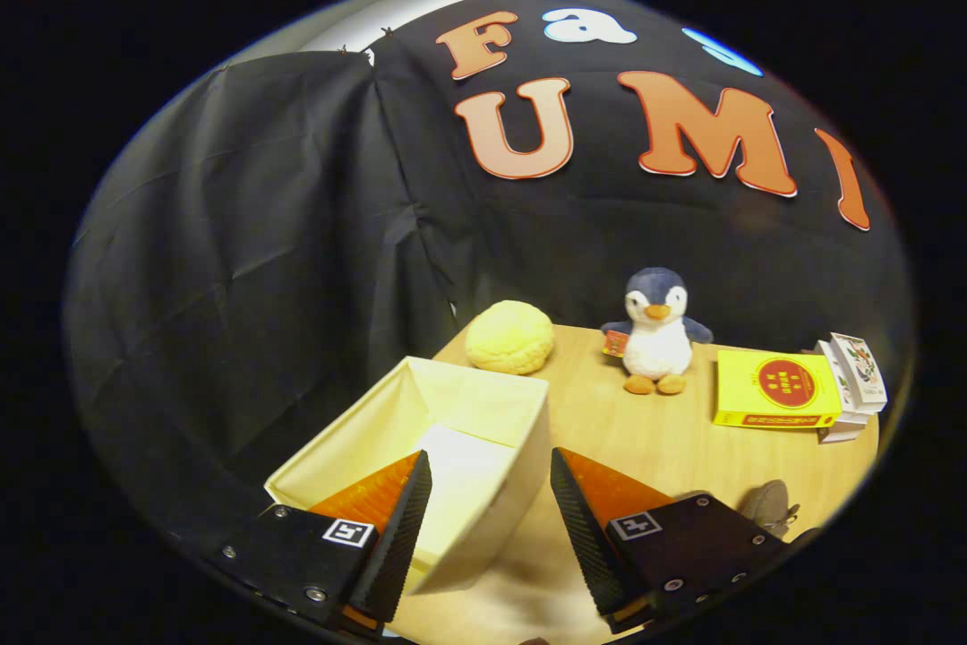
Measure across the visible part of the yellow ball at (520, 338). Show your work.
Real span ≈ 15.9 cm
Opposite edges: (466, 331), (553, 343)
Span in pixels = √((553 - 466)² + (343 - 331)²) = 88 px
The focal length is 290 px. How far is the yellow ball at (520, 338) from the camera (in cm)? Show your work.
Depth = focal length · real span / span in pixels = 290 · 15.9 / 88 = 52.4 cm
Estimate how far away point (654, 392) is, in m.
0.434
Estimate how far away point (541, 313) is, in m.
0.540
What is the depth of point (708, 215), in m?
0.426
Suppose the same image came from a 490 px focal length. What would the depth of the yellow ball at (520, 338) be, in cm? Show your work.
Depth = focal length · real span / span in pixels = 490 · 15.9 / 88 = 88.5 cm
